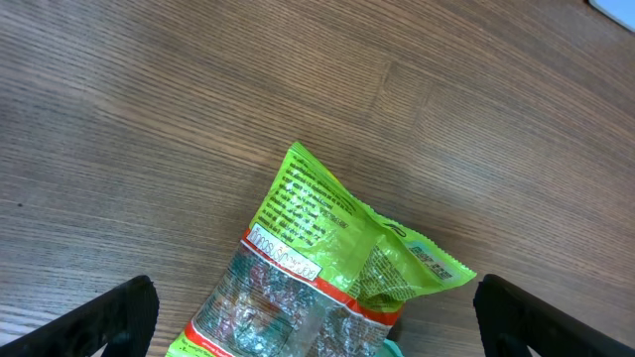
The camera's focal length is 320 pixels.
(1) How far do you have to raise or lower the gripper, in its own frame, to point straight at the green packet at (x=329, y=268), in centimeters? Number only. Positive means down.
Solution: 5.8
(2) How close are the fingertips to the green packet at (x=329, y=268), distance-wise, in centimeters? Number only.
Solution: 9.7
